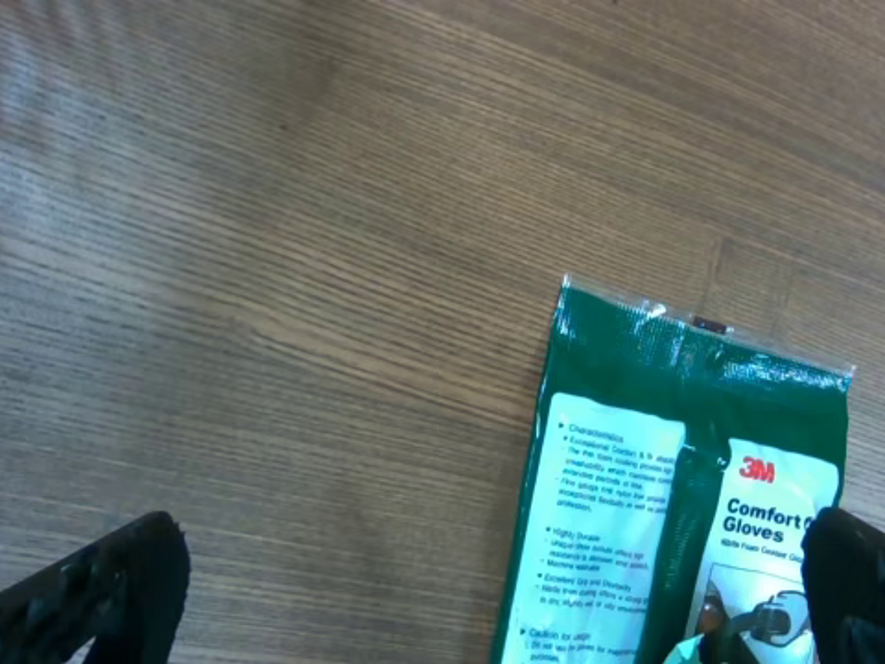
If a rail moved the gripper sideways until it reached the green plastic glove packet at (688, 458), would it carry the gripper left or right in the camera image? Right
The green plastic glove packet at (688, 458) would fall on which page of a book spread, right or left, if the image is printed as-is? Right
